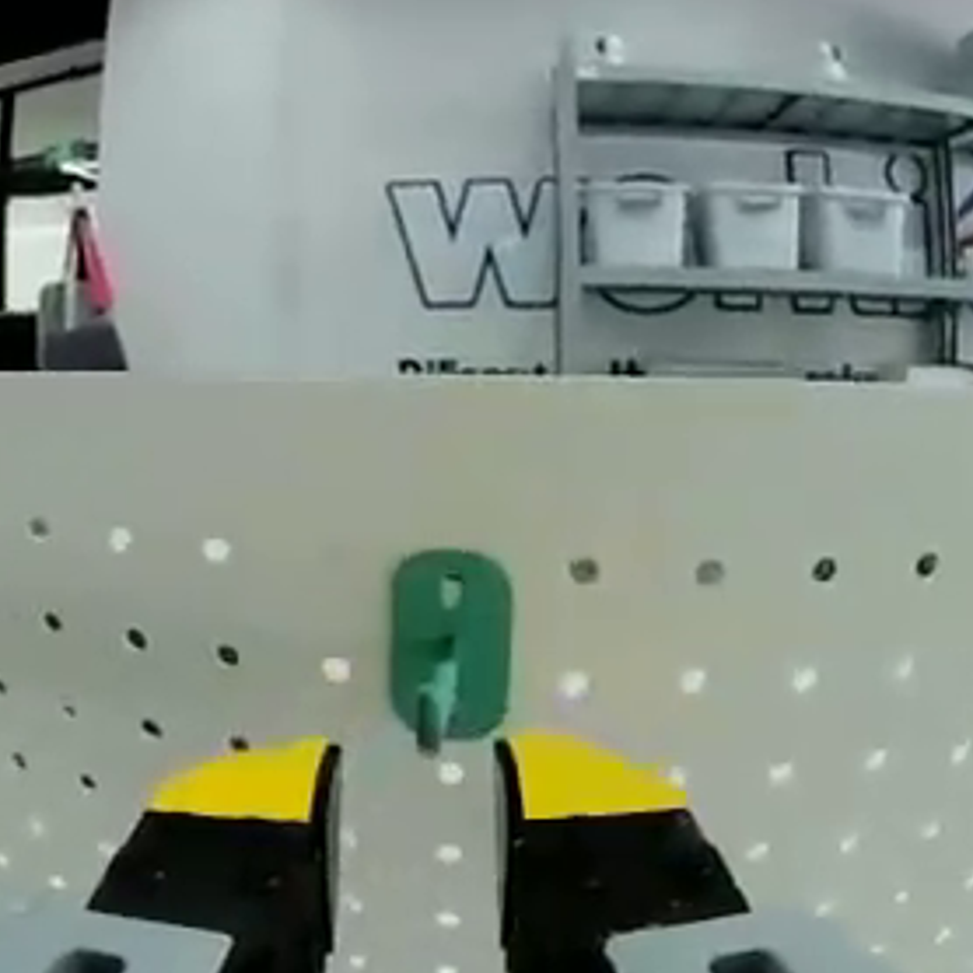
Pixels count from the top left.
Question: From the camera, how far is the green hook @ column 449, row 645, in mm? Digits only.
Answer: 148

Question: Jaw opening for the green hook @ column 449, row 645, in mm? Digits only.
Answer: 26

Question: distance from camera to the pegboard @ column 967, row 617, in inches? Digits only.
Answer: 5

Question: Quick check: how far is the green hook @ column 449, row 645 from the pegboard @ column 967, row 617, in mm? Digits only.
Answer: 120

